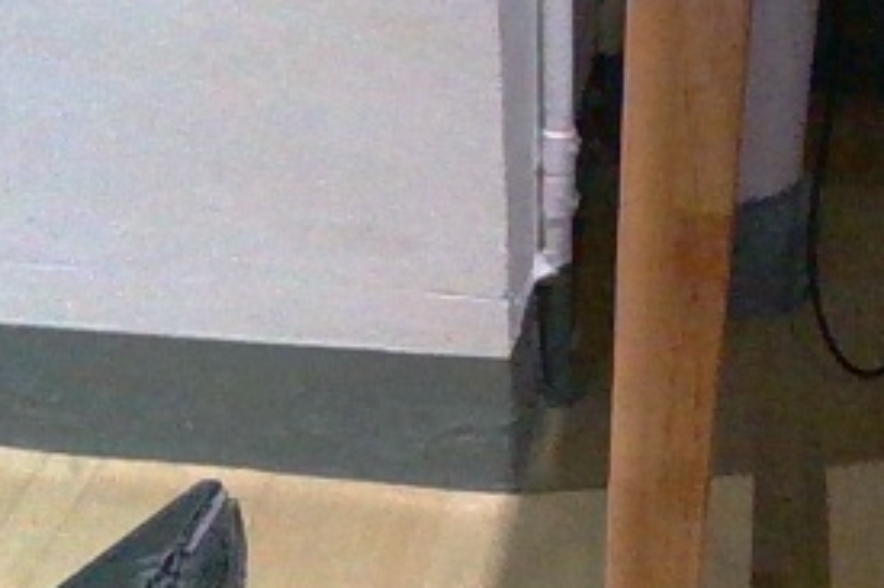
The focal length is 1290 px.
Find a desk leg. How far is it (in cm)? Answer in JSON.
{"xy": [689, 191], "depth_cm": 39.2}
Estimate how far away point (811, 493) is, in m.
0.887
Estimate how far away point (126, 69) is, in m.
0.714
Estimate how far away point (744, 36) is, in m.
0.365
